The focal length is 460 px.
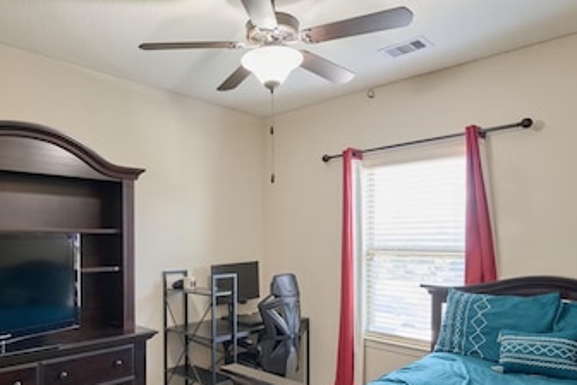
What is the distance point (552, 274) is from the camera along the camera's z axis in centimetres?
304

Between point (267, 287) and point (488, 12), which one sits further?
point (267, 287)

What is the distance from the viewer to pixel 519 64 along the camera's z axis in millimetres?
3312

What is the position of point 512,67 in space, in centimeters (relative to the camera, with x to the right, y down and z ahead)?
(146, -80, 334)

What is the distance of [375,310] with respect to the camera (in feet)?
12.8

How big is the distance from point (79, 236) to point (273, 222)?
2032 mm

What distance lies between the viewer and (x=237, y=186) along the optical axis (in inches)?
172

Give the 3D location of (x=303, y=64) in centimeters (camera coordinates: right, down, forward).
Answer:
(5, -63, 240)

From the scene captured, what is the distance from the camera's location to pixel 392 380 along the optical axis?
91.4 inches

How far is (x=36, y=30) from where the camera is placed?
267 centimetres

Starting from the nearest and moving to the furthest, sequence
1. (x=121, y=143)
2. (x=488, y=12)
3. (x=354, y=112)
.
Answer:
(x=488, y=12), (x=121, y=143), (x=354, y=112)

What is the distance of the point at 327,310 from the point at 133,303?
1.77 metres

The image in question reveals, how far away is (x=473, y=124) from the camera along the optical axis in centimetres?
344

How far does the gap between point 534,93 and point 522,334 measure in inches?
61.3

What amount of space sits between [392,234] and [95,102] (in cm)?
254

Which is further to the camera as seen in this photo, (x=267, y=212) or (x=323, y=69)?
(x=267, y=212)

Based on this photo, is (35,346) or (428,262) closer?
(35,346)

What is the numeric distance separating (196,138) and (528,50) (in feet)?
8.19

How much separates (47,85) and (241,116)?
1.83m

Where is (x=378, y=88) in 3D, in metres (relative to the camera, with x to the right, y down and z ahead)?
(0.70, -0.82, 3.95)

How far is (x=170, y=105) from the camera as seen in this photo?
12.5 ft

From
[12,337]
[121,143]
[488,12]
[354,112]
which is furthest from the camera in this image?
[354,112]

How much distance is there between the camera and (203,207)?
3995mm
